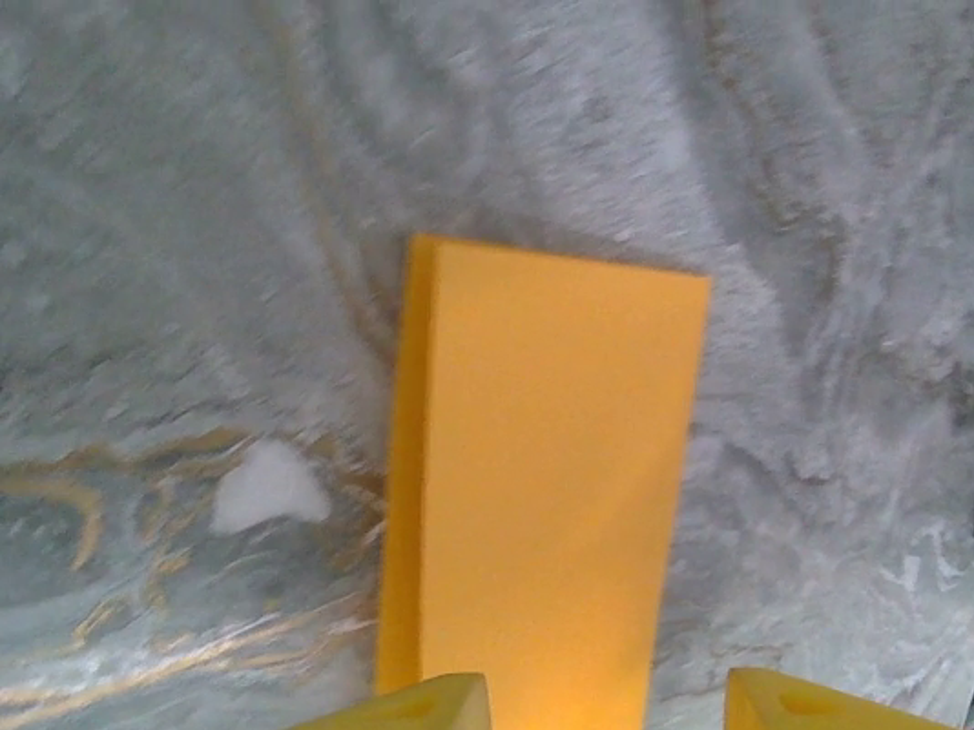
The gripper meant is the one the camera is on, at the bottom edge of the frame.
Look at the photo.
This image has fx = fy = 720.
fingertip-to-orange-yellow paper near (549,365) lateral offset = Left by 1.3 centimetres.
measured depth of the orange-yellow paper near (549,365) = 17.0 centimetres.
